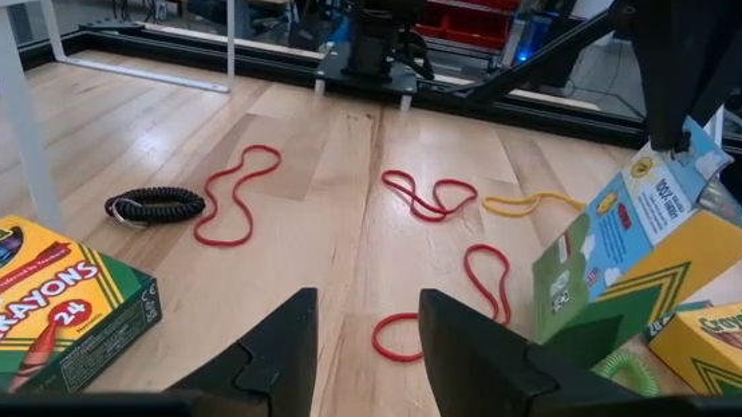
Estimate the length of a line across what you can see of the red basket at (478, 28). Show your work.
Physical size ≈ 48.6 cm
Edge pixels: (447, 23), (508, 34)
Apparent size = sqrt((508 - 447)^2 + (34 - 23)^2) = 62 px
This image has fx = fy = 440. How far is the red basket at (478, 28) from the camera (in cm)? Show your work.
Depth = focal length * physical size / apparent size = 440 * 48.6 / 62 = 344.9 cm
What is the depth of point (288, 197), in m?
0.329
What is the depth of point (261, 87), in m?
0.524
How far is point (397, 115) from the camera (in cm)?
50.4
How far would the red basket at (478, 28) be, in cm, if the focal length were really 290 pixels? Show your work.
Depth = focal length * physical size / apparent size = 290 * 48.6 / 62 = 227.3 cm
